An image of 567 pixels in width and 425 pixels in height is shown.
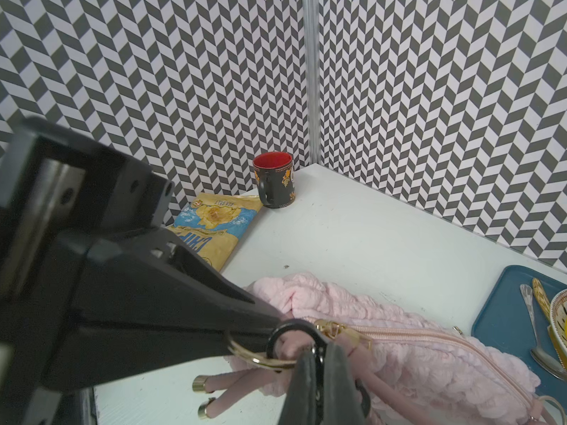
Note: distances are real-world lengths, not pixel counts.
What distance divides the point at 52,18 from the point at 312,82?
56.2 centimetres

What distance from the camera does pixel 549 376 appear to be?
282 mm

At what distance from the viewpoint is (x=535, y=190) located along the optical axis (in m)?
0.399

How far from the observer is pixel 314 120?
30.63 inches

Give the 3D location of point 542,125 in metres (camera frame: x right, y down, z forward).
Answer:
(0.418, -0.131, 0.367)

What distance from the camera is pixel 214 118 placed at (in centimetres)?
60.7

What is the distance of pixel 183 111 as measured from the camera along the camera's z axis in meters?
0.560

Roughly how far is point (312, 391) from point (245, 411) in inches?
11.49

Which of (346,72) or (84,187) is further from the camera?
(346,72)

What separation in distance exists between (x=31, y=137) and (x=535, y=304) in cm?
58.0

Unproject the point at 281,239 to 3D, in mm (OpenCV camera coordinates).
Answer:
(-2, 58, 528)

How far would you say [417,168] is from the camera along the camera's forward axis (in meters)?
0.561

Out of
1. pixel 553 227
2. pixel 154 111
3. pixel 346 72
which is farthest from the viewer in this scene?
pixel 346 72

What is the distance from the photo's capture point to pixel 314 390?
0.223 feet

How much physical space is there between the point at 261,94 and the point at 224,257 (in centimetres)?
42.9

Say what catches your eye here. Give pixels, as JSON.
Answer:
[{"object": "gold ring", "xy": [259, 358]}, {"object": "pale pink quilted bag", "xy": [385, 323]}]

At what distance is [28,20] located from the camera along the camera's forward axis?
15.49 inches
